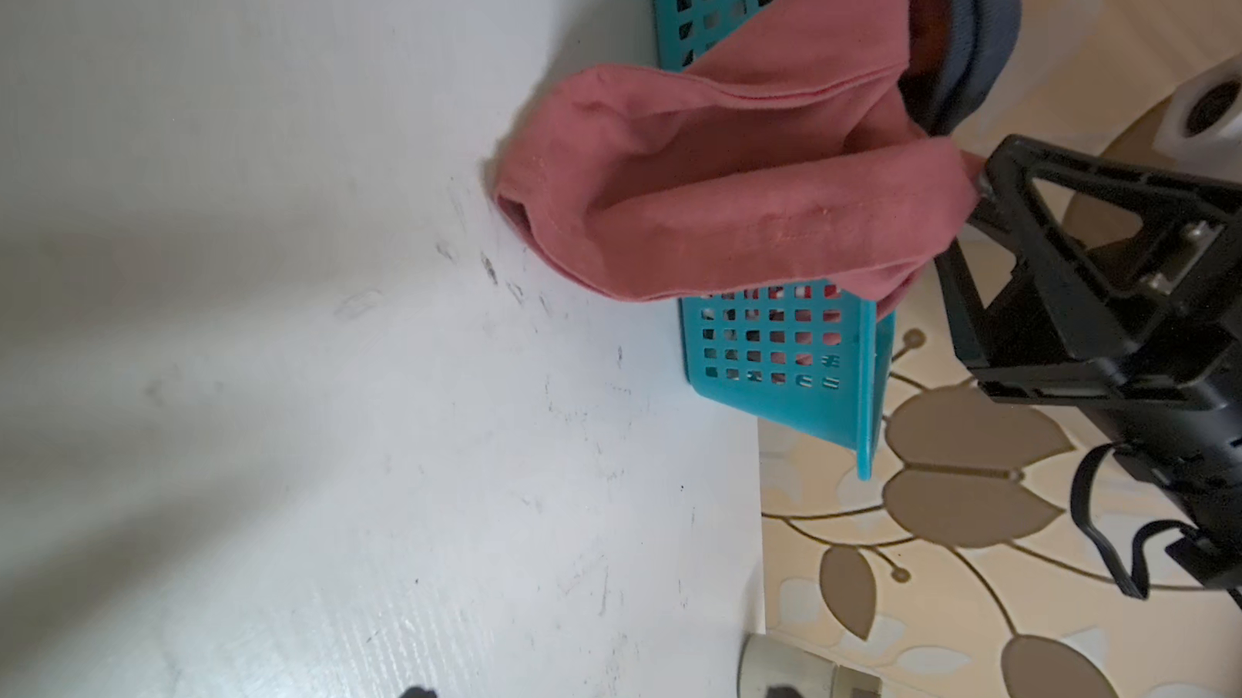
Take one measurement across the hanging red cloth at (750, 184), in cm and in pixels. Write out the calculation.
Physical size ≈ 14.5 cm
Edge pixels: (558, 270), (907, 115)
Size in the image = √((907 − 558)² + (270 − 115)²) = 382 px
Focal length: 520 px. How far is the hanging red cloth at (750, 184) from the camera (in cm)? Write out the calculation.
Distance from the camera = focal length × physical size ÷ size in the image = 520 × 14.5 ÷ 382 = 19.7 cm
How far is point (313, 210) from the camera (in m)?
0.119
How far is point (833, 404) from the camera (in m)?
0.258
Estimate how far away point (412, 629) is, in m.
0.151
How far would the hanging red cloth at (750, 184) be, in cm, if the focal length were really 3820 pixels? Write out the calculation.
Distance from the camera = focal length × physical size ÷ size in the image = 3820 × 14.5 ÷ 382 = 145.0 cm
